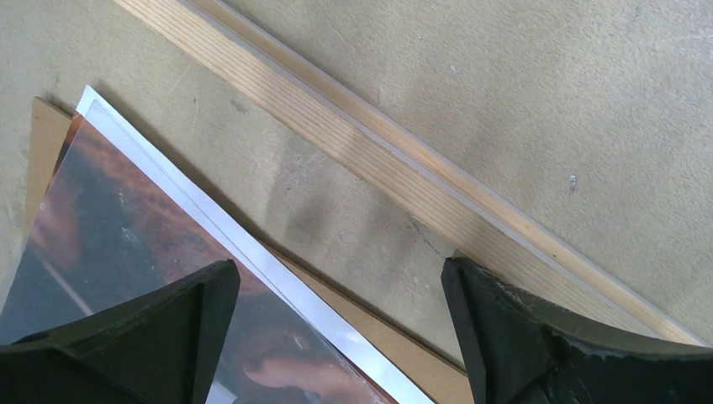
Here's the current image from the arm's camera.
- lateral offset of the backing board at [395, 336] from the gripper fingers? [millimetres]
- right: 23 mm
